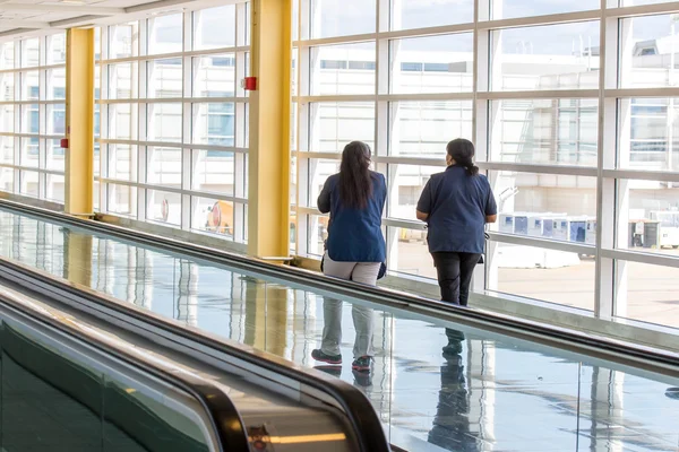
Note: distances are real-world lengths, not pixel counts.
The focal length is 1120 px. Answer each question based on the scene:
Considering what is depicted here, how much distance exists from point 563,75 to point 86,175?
1463 centimetres

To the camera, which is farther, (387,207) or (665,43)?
(387,207)

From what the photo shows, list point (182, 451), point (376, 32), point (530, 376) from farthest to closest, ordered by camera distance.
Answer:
point (376, 32) > point (530, 376) > point (182, 451)

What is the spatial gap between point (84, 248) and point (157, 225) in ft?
28.6

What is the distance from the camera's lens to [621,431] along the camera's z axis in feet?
19.4

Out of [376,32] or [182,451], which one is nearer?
[182,451]

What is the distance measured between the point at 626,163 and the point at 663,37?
1.35 m

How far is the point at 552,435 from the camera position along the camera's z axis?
5902 mm

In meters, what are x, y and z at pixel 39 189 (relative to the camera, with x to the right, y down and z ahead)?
(-8.17, -1.00, 30.52)

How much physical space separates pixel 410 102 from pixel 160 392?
38.6 feet

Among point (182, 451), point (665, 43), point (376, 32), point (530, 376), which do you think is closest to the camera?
point (182, 451)

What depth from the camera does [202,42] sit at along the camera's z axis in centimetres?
2144

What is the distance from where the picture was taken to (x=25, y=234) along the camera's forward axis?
16.7 meters

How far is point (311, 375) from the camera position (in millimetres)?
4562

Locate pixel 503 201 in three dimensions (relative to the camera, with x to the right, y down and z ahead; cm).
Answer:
(204, -30, 1399)

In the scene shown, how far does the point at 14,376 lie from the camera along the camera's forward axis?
6.11 m

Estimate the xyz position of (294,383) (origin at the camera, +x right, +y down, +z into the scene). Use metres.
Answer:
(-0.19, 0.66, 4.68)

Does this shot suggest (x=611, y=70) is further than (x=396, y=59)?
No

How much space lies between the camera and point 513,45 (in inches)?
538

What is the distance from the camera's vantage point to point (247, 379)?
5.01 m

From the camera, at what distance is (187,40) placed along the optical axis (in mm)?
21438

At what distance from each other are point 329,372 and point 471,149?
315 cm

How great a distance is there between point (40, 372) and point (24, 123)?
26.8 metres
